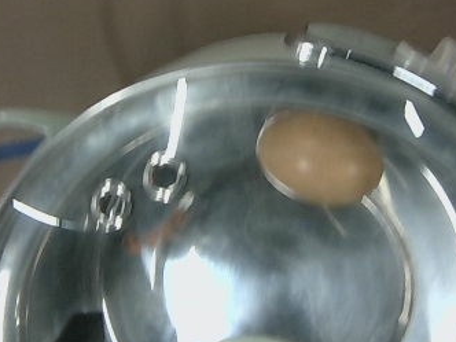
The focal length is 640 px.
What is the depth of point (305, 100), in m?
0.238
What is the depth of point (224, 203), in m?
0.328
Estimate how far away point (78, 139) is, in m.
0.241
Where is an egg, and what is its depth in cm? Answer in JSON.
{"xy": [319, 157], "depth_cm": 28.3}
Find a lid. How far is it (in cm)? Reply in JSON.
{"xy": [154, 216], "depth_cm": 32.4}
